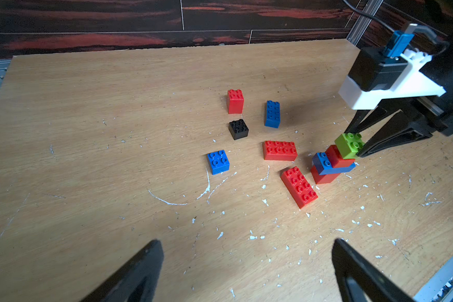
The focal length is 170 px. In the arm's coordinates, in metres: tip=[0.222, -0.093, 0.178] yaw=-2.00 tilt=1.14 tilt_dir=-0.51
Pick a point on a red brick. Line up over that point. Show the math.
Red brick: at (277, 150)
Going straight down, the gripper lands at: (221, 274)
Error right in the image ~ 0.093 m
Error up in the image ~ 0.183 m
Image right, in the arm's axes = (cos(yaw), sin(yaw)) = (cos(-2.00), sin(-2.00)) = (-0.416, -0.909)
Image up, in the arm's axes = (-sin(yaw), cos(yaw)) = (0.909, -0.416)
Move = error right * image right + error up * image up = 0.093 * (-0.416, -0.909) + 0.183 * (0.909, -0.416) = (0.128, -0.161) m
Goal = tip + move = (0.222, -0.093) + (0.128, -0.161) = (0.350, -0.254) m
Distance to move = sqrt(0.128**2 + (-0.161)**2) = 0.206 m
Lined up to begin with (within 0.02 m)? 0.206 >= 0.02, so no
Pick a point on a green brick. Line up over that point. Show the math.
Green brick: at (350, 143)
Going straight down, the gripper lands at: (221, 274)
Error right in the image ~ 0.169 m
Error up in the image ~ 0.142 m
Image right, in the arm's axes = (cos(yaw), sin(yaw)) = (cos(-2.00), sin(-2.00)) = (-0.416, -0.909)
Image up, in the arm's axes = (-sin(yaw), cos(yaw)) = (0.909, -0.416)
Move = error right * image right + error up * image up = 0.169 * (-0.416, -0.909) + 0.142 * (0.909, -0.416) = (0.059, -0.213) m
Goal = tip + move = (0.222, -0.093) + (0.059, -0.213) = (0.281, -0.306) m
Distance to move = sqrt(0.059**2 + (-0.213)**2) = 0.221 m
Lined up to begin with (within 0.02 m)? 0.221 >= 0.02, so no
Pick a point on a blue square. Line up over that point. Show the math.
Blue square: at (322, 164)
Going straight down, the gripper lands at: (221, 274)
Error right in the image ~ 0.153 m
Error up in the image ~ 0.138 m
Image right, in the arm's axes = (cos(yaw), sin(yaw)) = (cos(-2.00), sin(-2.00)) = (-0.416, -0.909)
Image up, in the arm's axes = (-sin(yaw), cos(yaw)) = (0.909, -0.416)
Move = error right * image right + error up * image up = 0.153 * (-0.416, -0.909) + 0.138 * (0.909, -0.416) = (0.062, -0.196) m
Goal = tip + move = (0.222, -0.093) + (0.062, -0.196) = (0.284, -0.289) m
Distance to move = sqrt(0.062**2 + (-0.196)**2) = 0.206 m
Lined up to begin with (within 0.02 m)? 0.206 >= 0.02, so no
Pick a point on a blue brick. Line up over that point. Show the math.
Blue brick: at (217, 158)
Going straight down, the gripper lands at: (221, 274)
Error right in the image ~ -0.019 m
Error up in the image ~ 0.156 m
Image right, in the arm's axes = (cos(yaw), sin(yaw)) = (cos(-2.00), sin(-2.00)) = (-0.416, -0.909)
Image up, in the arm's axes = (-sin(yaw), cos(yaw)) = (0.909, -0.416)
Move = error right * image right + error up * image up = -0.019 * (-0.416, -0.909) + 0.156 * (0.909, -0.416) = (0.150, -0.048) m
Goal = tip + move = (0.222, -0.093) + (0.150, -0.048) = (0.372, -0.141) m
Distance to move = sqrt(0.150**2 + (-0.048)**2) = 0.157 m
Lined up to begin with (within 0.02 m)? 0.157 >= 0.02, so no
